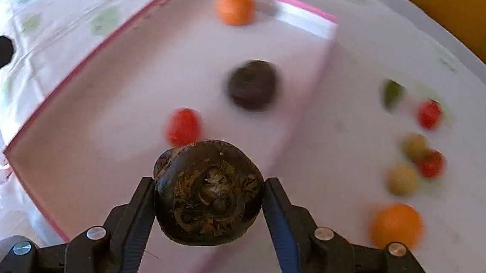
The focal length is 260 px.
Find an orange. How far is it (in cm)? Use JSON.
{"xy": [234, 8], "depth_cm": 25.2}
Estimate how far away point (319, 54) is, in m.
0.25
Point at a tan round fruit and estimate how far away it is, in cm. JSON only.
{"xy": [402, 178], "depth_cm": 16.5}
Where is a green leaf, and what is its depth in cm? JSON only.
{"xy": [392, 92], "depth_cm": 21.7}
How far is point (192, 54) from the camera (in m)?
0.26
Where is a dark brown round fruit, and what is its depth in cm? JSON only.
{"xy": [209, 193], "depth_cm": 10.1}
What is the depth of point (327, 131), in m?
0.21
